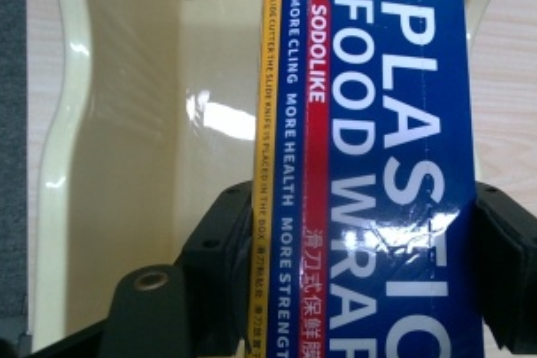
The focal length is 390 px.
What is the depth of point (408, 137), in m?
0.10
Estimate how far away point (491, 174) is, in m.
0.34
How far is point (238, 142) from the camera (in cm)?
29.5
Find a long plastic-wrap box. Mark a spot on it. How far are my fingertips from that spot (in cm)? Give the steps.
Where the fingertips would meet: at (353, 210), depth: about 11.4 cm
Long plastic-wrap box: at (365, 149), depth: about 9.3 cm
Ahead = object depth - fingertip depth = 9.3 - 11.4 = -2.1 cm
Right of the fingertips: about 0.1 cm
Down from the fingertips: about -1.6 cm
Distance = sqrt(ahead^2 + right^2 + down^2) = sqrt((-2.1)^2 + 0.1^2 + (-1.6)^2) = 2.6 cm
